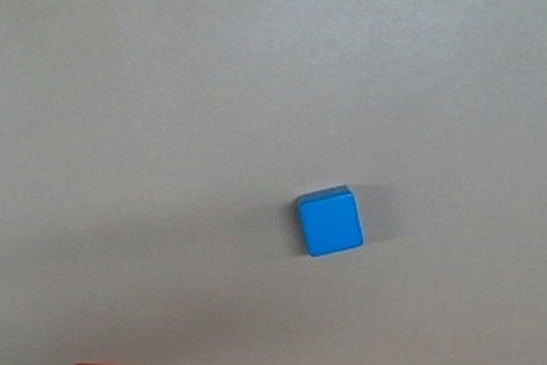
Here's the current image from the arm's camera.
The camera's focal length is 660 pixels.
the blue block physical width: 2 inches
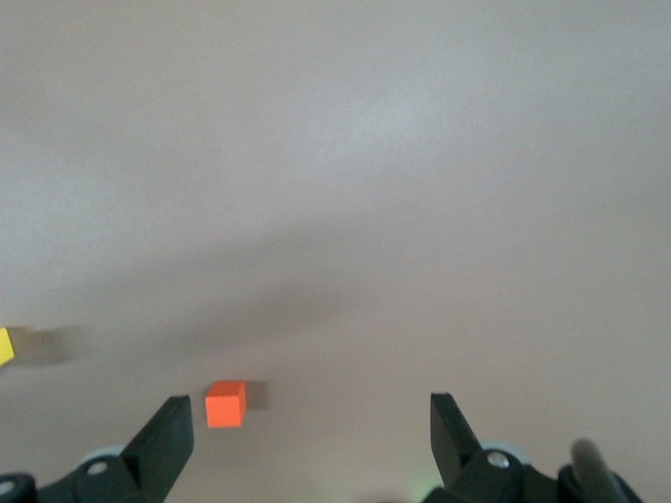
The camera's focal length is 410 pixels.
the red block near (226, 395) physical width: 2 inches
